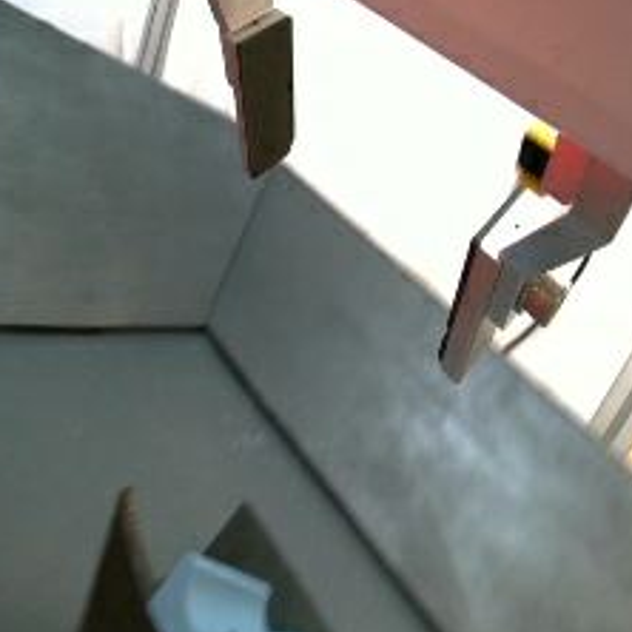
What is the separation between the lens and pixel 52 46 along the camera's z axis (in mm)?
402

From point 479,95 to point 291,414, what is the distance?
399 millimetres

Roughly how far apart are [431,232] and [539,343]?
0.18m

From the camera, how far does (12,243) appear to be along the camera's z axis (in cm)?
35.9

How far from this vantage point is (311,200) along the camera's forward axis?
1.886ft

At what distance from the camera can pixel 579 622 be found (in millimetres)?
336

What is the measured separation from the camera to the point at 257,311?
0.51m

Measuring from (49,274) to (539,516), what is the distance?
1.461 feet

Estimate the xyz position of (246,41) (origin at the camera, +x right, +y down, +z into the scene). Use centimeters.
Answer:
(-2.1, -6.2, 13.6)

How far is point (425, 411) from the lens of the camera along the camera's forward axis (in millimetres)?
429

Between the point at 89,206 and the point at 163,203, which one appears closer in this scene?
the point at 89,206

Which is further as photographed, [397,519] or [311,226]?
[311,226]

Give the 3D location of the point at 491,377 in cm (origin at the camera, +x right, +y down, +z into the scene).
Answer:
(17.4, 4.6, 43.9)

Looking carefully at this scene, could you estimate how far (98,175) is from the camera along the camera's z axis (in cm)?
42.2

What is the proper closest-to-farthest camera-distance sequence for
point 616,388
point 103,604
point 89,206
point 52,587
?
point 103,604 < point 52,587 < point 89,206 < point 616,388

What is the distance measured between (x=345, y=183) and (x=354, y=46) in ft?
0.52

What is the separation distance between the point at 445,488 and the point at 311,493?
12.0 cm

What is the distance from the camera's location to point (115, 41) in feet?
2.92

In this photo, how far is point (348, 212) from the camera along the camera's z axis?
2.208 feet

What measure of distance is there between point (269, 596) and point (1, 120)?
1.135ft

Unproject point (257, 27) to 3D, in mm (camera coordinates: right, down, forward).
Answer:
(-18, -67, 139)

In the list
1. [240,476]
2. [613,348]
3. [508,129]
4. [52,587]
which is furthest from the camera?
[508,129]

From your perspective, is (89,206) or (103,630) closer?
(103,630)
